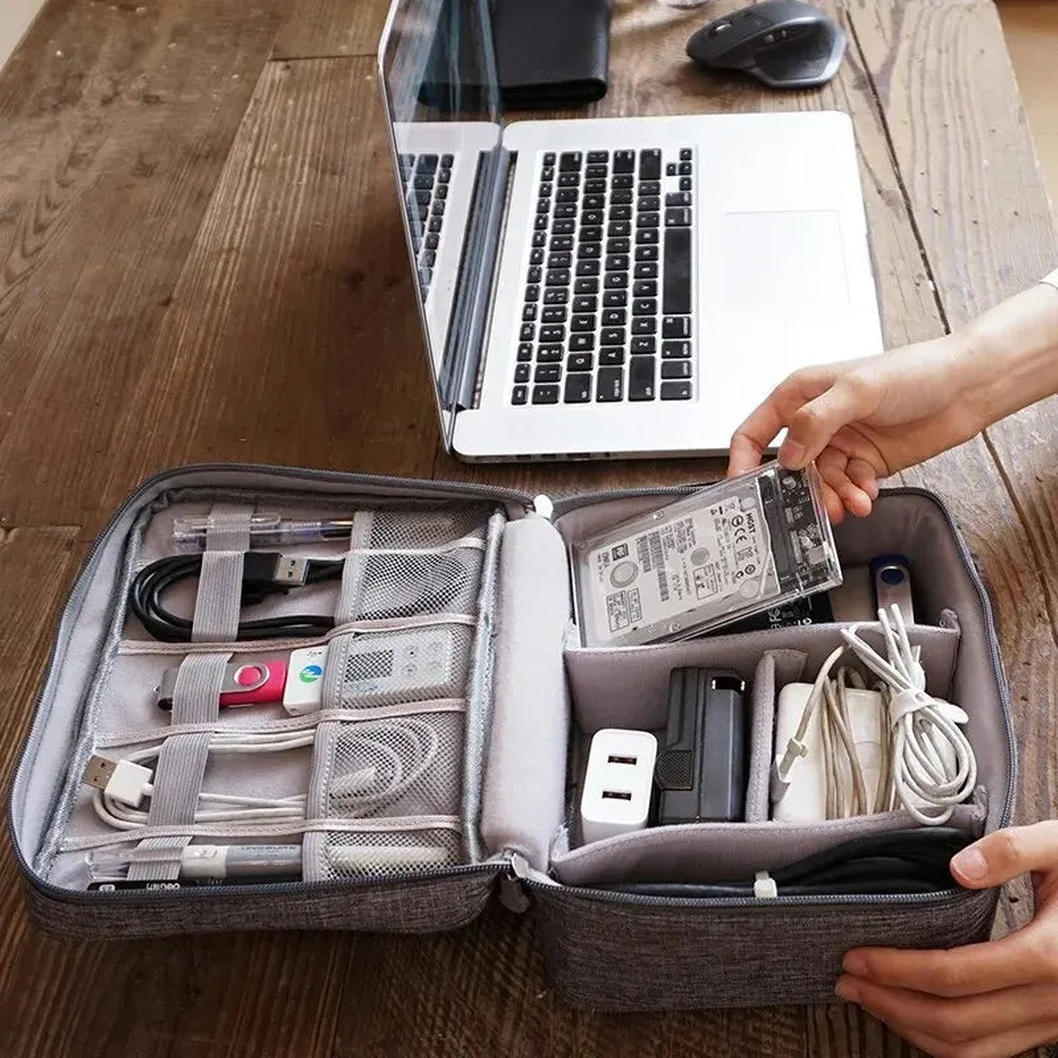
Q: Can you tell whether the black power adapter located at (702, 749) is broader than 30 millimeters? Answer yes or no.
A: Yes.
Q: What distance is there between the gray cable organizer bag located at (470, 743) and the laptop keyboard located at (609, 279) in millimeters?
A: 408
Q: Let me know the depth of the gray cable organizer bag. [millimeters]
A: 907
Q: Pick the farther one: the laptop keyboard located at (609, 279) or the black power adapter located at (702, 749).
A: laptop keyboard
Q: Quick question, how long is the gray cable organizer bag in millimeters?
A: 508
